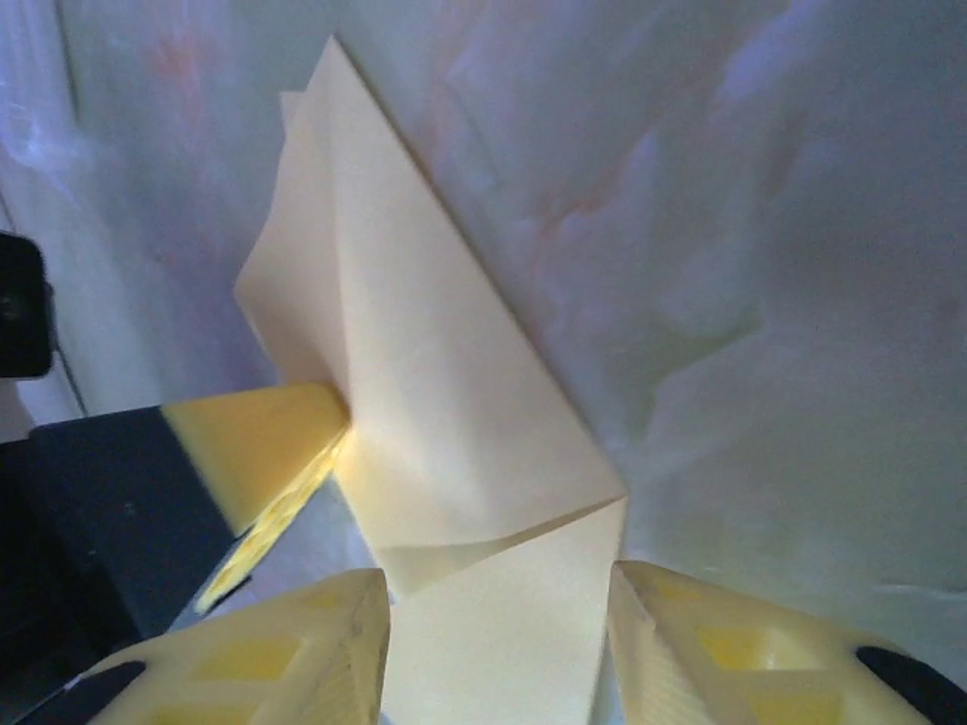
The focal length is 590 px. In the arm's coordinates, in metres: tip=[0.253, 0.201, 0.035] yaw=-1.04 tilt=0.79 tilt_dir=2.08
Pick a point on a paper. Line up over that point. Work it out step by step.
Paper: at (485, 497)
Spot straight below the gripper: (589, 523)
Gap right in the image ≈ -0.027 m
Gap up in the image ≈ -0.007 m, after correcting for the viewing angle (in raw pixels, the point is above the landing spot)
Image right, in the arm's axes = (cos(yaw), sin(yaw)) = (cos(-1.04), sin(-1.04)) = (0.506, -0.862)
Image up, in the arm's axes = (-sin(yaw), cos(yaw)) = (0.862, 0.506)
Move = gap right × image right + gap up × image up = -0.027 × (0.506, -0.862) + (-0.007) × (0.862, 0.506) = (-0.020, 0.020) m
Goal = tip + move = (0.253, 0.201) + (-0.020, 0.020) = (0.233, 0.221) m
Distance to move = √((-0.020)² + 0.020²) = 0.028 m
Already lined up (within 0.02 m)? 0.028 ≥ 0.02, so no
